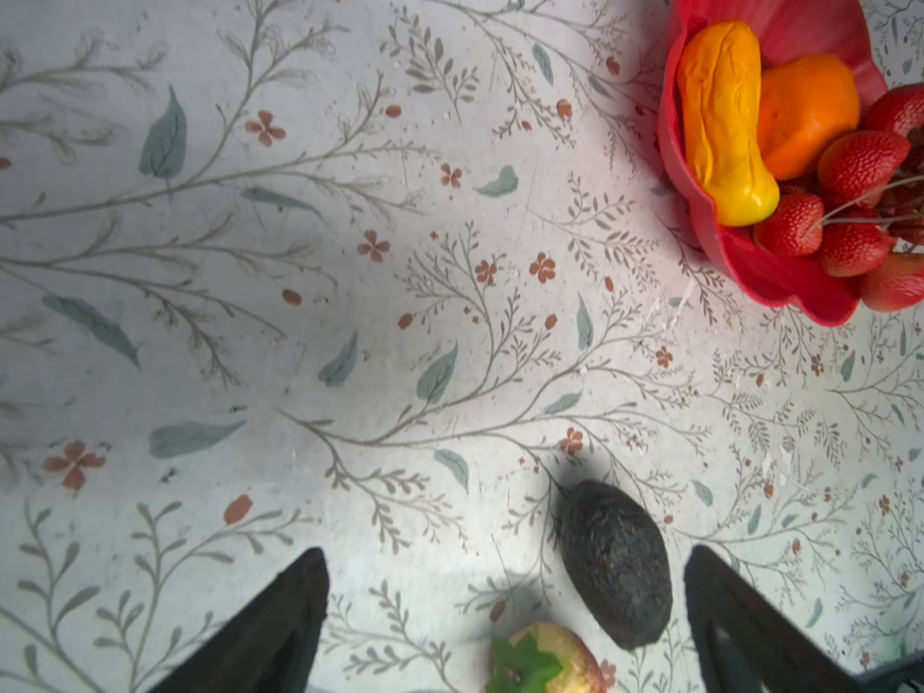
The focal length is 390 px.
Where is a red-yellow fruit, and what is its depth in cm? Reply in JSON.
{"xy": [895, 287], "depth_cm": 24.6}
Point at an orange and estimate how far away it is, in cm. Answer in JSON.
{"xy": [811, 97], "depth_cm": 24.0}
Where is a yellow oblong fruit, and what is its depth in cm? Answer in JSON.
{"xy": [718, 75], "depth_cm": 24.0}
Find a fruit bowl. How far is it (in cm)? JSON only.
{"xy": [799, 27], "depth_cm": 29.6}
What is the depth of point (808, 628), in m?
0.32
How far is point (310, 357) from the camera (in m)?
0.17
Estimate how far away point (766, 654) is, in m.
0.07
